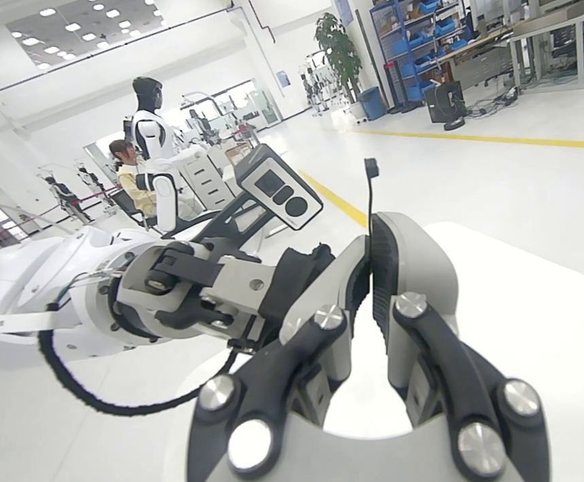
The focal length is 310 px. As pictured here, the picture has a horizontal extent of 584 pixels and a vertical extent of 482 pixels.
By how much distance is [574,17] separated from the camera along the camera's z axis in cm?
218.7

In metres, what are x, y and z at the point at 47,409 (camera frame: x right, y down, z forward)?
(-1.405, 1.015, 2.304)

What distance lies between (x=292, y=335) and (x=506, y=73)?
15.612 feet

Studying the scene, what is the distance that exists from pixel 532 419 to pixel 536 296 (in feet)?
1.317

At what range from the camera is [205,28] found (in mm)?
6259

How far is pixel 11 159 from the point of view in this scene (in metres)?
6.238

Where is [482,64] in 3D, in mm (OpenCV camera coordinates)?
(2337, -2201, 3212)

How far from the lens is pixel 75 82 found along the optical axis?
20.407ft

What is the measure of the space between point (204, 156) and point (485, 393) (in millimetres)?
3281

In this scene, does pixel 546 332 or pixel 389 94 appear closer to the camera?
pixel 546 332

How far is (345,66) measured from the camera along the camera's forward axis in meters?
4.973

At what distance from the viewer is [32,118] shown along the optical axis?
20.682 feet

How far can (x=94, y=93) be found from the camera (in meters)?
6.306

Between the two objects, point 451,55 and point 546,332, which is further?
point 451,55

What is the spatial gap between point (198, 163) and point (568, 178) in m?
3.028

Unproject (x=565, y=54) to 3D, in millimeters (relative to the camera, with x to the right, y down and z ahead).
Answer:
(2992, -2070, 2636)

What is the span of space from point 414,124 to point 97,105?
18.480 feet

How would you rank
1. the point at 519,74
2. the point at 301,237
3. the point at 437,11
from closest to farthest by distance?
the point at 301,237 < the point at 519,74 < the point at 437,11

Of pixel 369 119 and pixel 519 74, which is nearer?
pixel 519 74

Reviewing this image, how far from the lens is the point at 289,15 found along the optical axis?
5.983 meters

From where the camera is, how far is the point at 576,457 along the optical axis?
0.209m

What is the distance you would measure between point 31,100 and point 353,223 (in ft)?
21.077

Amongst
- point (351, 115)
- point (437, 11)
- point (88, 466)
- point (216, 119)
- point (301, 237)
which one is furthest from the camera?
point (216, 119)
